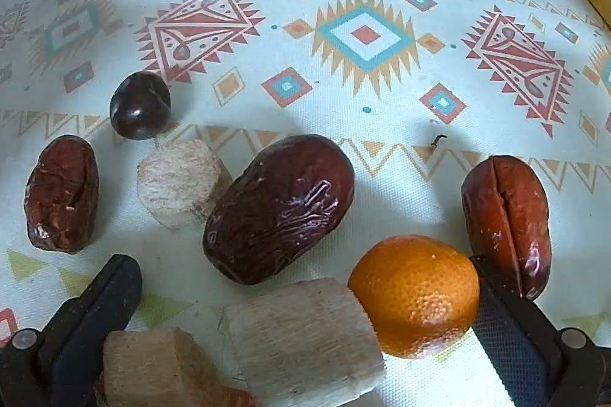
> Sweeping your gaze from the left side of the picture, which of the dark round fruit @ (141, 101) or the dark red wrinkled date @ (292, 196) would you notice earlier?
The dark round fruit.
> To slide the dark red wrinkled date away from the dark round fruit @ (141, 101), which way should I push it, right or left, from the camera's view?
Right.
